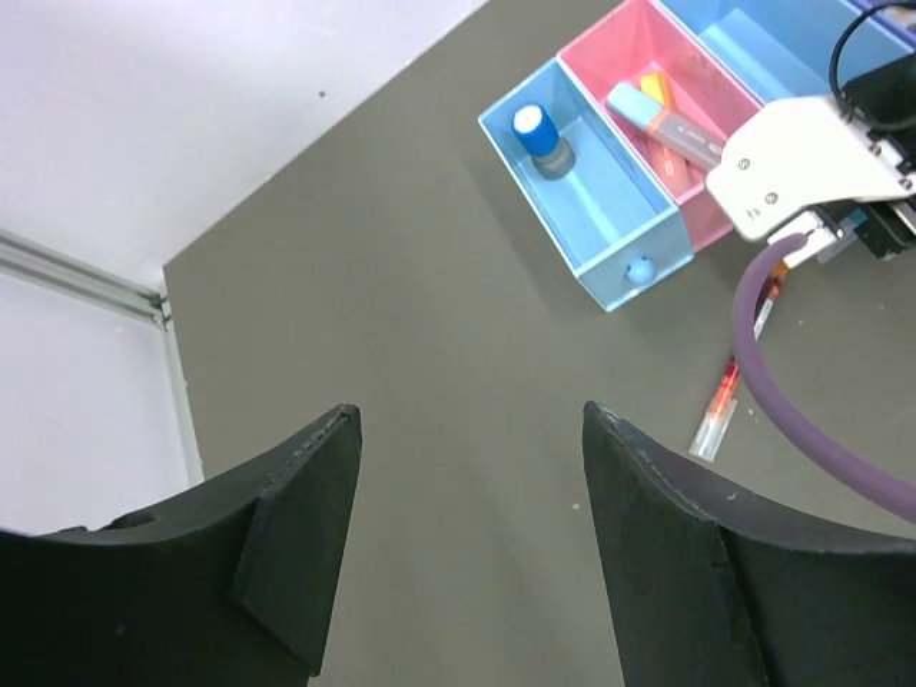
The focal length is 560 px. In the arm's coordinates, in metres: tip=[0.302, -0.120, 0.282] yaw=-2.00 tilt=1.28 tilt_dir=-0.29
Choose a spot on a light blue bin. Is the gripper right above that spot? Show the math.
Light blue bin: at (608, 218)
Going straight down, the gripper lands at: (641, 507)
Gap right in the picture: about 0.001 m
Gap up in the picture: about 0.216 m
Picture right, in the arm's axes = (cos(yaw), sin(yaw)) = (cos(-2.00), sin(-2.00)) = (-0.416, -0.909)
Picture up, in the arm's axes = (-sin(yaw), cos(yaw)) = (0.909, -0.416)
Move = gap right * picture right + gap up * picture up = 0.001 * (-0.416, -0.909) + 0.216 * (0.909, -0.416) = (0.196, -0.091) m
Target = tip + move = (0.302, -0.120) + (0.196, -0.091) = (0.498, -0.211) m
Distance to move = sqrt(0.196^2 + (-0.091)^2) = 0.216 m
Lined up (within 0.02 m)? 0.216 >= 0.02, so no
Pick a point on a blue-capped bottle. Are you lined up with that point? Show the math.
Blue-capped bottle: at (551, 150)
Going straight down, the gripper lands at: (641, 507)
Gap right in the picture: about -0.031 m
Gap up in the picture: about 0.266 m
Picture right, in the arm's axes = (cos(yaw), sin(yaw)) = (cos(-2.00), sin(-2.00)) = (-0.416, -0.909)
Picture up, in the arm's axes = (-sin(yaw), cos(yaw)) = (0.909, -0.416)
Move = gap right * picture right + gap up * picture up = -0.031 * (-0.416, -0.909) + 0.266 * (0.909, -0.416) = (0.255, -0.082) m
Target = tip + move = (0.302, -0.120) + (0.255, -0.082) = (0.557, -0.202) m
Distance to move = sqrt(0.255^2 + (-0.082)^2) = 0.268 m
Lined up (within 0.02 m)? 0.268 >= 0.02, so no
